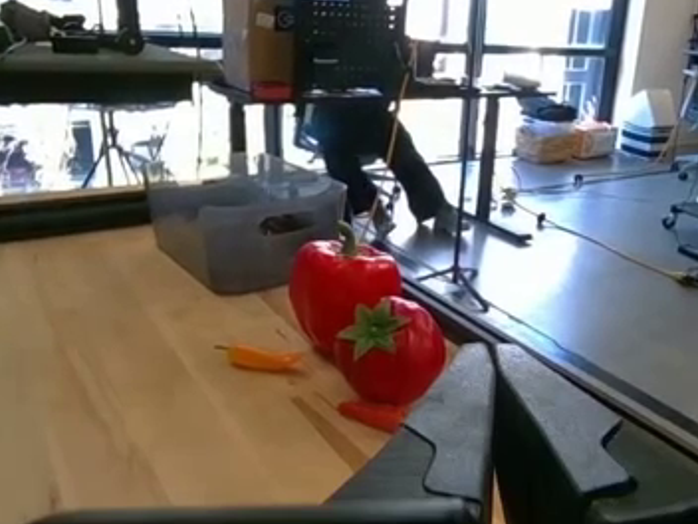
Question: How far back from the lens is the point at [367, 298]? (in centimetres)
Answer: 44.7

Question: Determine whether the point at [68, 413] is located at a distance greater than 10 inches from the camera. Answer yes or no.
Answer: Yes.

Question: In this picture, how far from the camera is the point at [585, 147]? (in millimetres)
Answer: 4967

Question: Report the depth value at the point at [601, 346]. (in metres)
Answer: 2.261

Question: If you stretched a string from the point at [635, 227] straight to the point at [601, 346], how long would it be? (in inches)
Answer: 61.5

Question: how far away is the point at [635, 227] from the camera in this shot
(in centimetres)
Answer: 354.0

